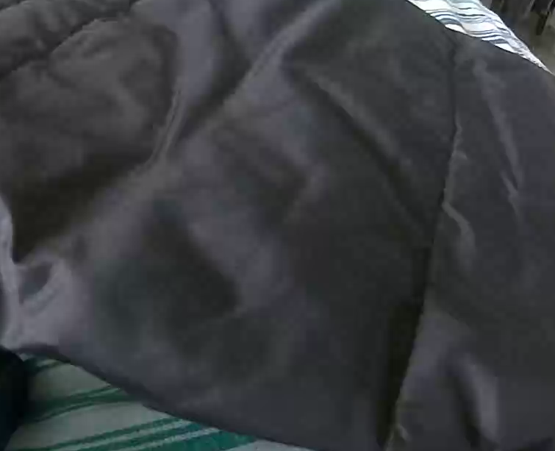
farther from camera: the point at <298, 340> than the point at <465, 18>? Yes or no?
no
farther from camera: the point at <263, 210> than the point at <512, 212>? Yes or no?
no
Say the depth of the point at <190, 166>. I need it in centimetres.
8.0
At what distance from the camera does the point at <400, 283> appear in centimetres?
8.0
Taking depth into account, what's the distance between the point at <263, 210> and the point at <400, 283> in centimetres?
2.8
